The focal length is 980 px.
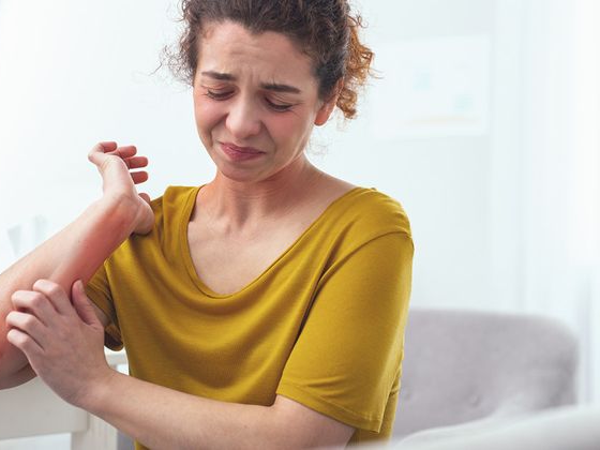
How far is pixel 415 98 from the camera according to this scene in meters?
3.17

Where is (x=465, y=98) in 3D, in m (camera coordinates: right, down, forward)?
(0.52, -0.40, 3.09)

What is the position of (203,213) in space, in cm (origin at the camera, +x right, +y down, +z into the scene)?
(-14, -2, 137)

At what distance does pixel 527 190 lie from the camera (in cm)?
298

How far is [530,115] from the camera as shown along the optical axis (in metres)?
2.98

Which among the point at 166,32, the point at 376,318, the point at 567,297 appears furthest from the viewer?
the point at 166,32

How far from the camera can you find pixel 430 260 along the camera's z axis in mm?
3125

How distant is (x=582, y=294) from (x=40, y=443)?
1781mm

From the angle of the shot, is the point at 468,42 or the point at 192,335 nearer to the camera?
the point at 192,335

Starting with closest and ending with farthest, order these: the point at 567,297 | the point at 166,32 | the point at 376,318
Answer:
the point at 376,318, the point at 567,297, the point at 166,32

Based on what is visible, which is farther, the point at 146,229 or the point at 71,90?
the point at 71,90

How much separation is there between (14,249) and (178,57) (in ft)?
4.80

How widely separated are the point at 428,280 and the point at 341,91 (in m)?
1.88

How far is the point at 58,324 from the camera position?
116cm

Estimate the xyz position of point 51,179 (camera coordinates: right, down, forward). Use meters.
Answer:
(-0.89, -0.16, 3.52)

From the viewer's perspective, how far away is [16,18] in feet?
11.7

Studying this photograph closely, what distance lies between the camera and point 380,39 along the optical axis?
3.21 m

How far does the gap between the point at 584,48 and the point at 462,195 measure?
1.89 ft

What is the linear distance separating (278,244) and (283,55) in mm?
249

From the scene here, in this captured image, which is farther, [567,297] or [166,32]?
[166,32]

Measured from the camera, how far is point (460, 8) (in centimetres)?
309

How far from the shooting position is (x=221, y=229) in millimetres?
1332

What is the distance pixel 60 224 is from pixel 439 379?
171 cm
